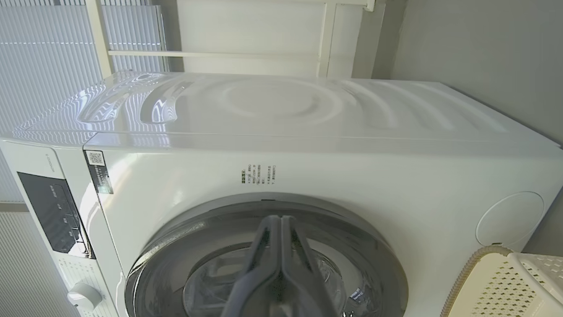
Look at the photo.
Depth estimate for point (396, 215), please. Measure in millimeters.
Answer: 450 mm
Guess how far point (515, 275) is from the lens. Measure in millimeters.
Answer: 463 mm
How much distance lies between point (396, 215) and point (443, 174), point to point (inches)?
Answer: 3.4 in
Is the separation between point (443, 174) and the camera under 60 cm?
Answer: Yes
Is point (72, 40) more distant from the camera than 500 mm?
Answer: Yes
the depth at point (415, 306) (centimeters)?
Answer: 56.0 cm
